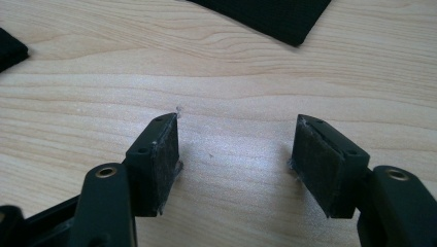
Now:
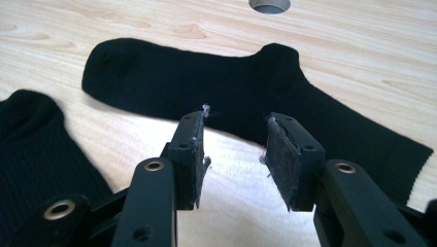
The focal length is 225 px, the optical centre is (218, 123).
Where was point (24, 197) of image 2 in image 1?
out of view
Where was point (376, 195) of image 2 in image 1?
on the gripper
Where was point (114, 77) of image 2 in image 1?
out of view
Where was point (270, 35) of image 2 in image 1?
out of view
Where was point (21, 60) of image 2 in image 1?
out of view
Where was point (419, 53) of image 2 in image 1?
out of view
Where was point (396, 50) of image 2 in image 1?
out of view
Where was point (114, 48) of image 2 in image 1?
out of view
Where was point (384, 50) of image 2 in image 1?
out of view
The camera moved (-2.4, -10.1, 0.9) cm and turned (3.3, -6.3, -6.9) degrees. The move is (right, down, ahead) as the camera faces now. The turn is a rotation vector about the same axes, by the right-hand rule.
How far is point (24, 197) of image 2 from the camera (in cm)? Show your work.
Match in image 1: out of view, so can't triangulate
Depth ≈ 14.7 cm
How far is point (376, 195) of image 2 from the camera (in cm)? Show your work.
Match in image 1: it moves with the camera, so can't triangulate
Depth ≈ 5.7 cm
